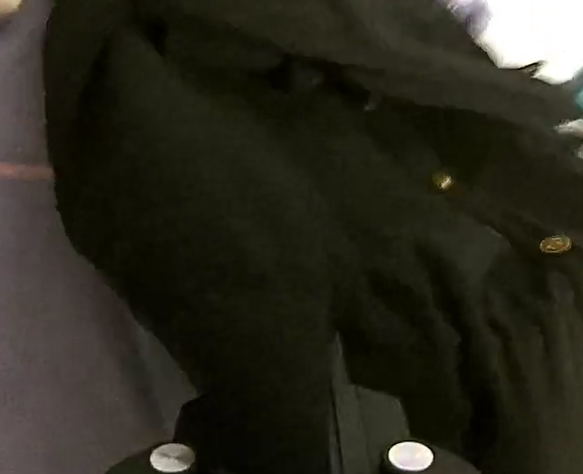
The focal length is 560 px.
- Would point (40,82) be farther from the viewpoint than point (31,352)? Yes or no?
= yes
- Is the distance from the camera to point (562,33) smaller than the distance from the camera to point (8,305)? Yes or no?
= no
- is point (43,166) closer than 100 millimeters to the camera
Yes or no?
= no
